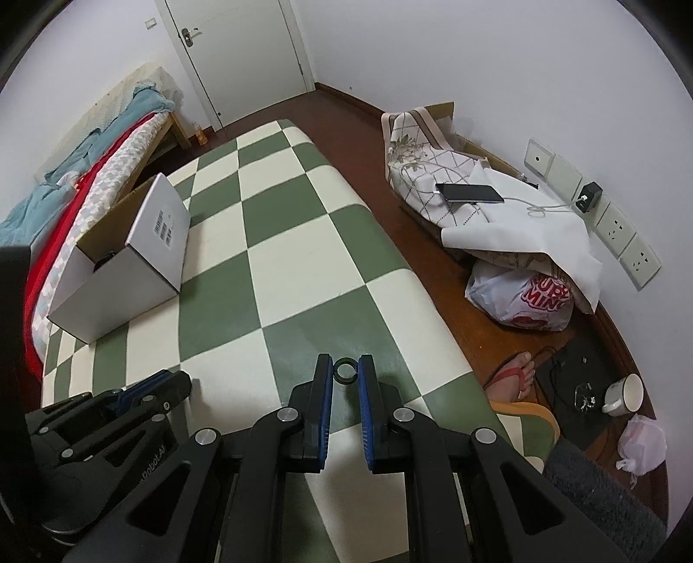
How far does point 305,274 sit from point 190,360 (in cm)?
10.7

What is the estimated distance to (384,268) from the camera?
0.176 metres

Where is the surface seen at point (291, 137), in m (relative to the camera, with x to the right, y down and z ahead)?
(-0.073, -0.216, 0.318)

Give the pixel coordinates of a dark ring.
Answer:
(345, 371)

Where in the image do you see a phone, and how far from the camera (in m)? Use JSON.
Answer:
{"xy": [470, 193], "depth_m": 0.522}

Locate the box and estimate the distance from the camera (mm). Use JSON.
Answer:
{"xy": [121, 277], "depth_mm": 164}

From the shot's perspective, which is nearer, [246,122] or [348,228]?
[348,228]

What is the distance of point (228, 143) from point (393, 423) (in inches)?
18.59

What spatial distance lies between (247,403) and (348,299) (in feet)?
0.299

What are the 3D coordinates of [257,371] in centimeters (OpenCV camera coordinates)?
(-5.4, 4.8, 15.5)

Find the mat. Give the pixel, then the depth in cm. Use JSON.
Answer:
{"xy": [303, 243], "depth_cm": 20.2}

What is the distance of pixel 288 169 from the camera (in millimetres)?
269

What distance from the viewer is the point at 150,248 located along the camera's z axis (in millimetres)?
172

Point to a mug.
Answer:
(624,394)

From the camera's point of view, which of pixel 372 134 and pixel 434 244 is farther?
pixel 372 134

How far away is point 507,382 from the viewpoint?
452mm

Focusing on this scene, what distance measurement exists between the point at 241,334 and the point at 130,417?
97 millimetres

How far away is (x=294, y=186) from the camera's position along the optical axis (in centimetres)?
24.8

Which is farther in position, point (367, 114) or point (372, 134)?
point (367, 114)

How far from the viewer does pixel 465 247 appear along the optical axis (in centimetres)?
47.1

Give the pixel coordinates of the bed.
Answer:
[87, 173]

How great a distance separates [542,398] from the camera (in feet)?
1.430

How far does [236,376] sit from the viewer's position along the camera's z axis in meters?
0.155
